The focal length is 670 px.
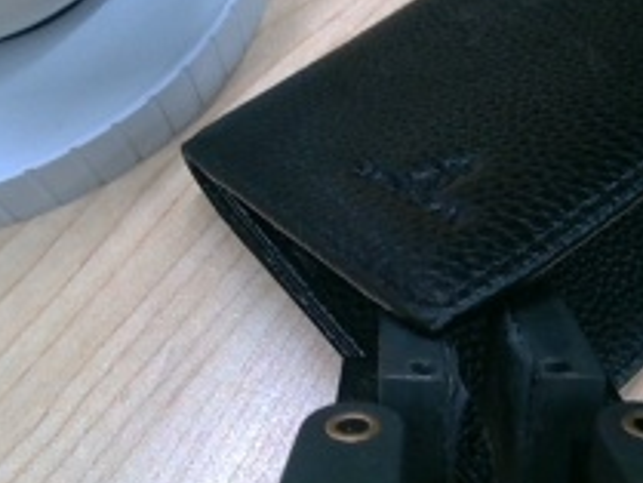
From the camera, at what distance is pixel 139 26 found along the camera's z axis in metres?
0.17

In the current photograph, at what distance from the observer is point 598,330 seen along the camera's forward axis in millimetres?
123

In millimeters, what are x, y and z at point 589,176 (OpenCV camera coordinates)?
(36, -9, 88)

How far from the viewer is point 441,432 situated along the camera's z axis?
0.07 metres

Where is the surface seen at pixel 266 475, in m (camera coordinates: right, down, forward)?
(-0.011, 0.047, 0.133)

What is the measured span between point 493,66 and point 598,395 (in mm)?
62

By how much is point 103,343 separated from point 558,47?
0.11 meters

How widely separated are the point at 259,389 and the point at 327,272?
0.106ft

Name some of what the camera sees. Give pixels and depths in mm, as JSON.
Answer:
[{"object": "case", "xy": [573, 84], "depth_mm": 101}]

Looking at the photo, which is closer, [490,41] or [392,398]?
[392,398]

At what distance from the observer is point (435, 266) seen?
8.6 centimetres

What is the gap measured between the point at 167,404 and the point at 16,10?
8.0 centimetres

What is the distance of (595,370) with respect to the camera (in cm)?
7.2

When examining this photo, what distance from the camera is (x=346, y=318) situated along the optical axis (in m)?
0.12

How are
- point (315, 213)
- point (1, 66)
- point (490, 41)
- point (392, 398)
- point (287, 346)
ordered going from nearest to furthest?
point (392, 398), point (315, 213), point (490, 41), point (287, 346), point (1, 66)

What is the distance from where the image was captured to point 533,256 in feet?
0.27

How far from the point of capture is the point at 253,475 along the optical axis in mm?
133

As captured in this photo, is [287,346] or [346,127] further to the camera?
[287,346]
